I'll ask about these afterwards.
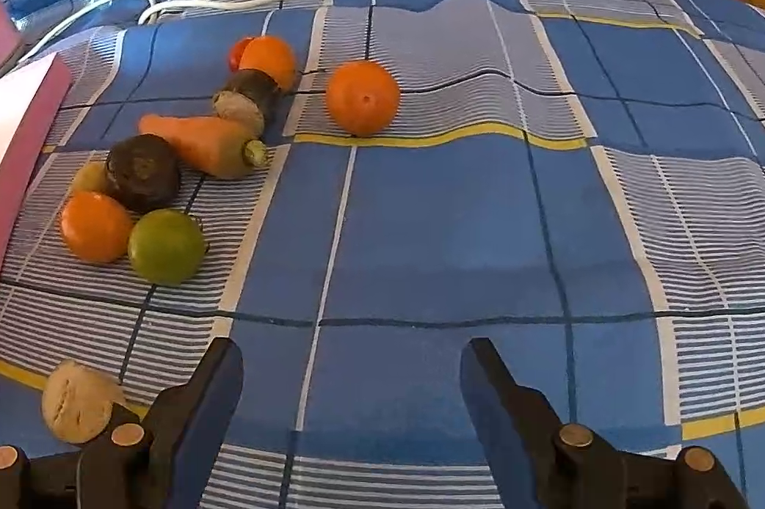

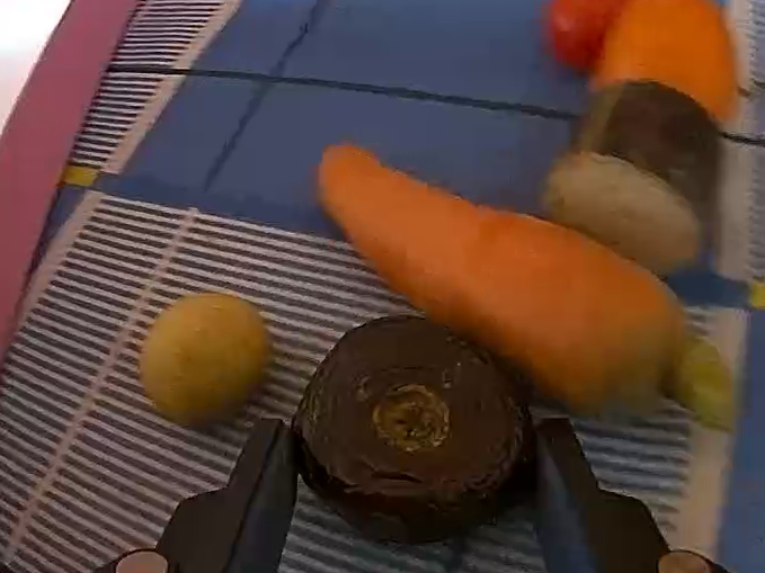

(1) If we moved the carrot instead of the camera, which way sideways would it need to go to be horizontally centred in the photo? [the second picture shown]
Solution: Left.
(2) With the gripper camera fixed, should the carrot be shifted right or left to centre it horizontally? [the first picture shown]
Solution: Right.
